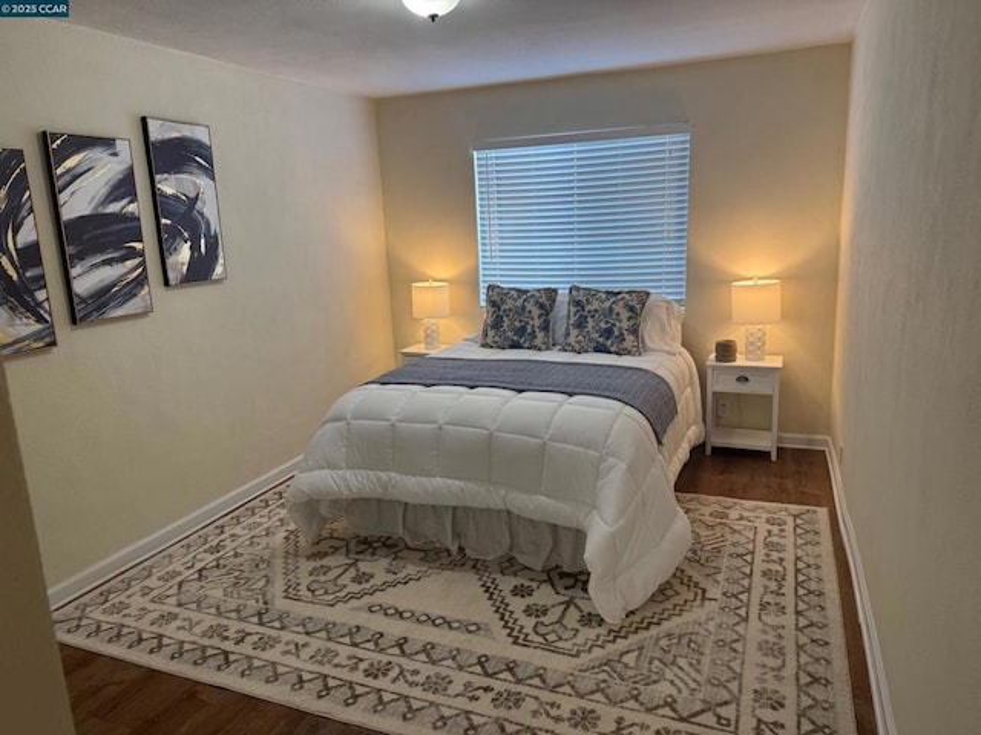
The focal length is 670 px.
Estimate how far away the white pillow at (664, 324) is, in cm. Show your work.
Opposite edges: (661, 295), (661, 352)
True span ≈ 36.1 cm
Apparent span = 352 − 295 = 57 px
Distance from the camera = focal length × true span ÷ apparent span = 670 × 36.1 ÷ 57 = 424.3 cm
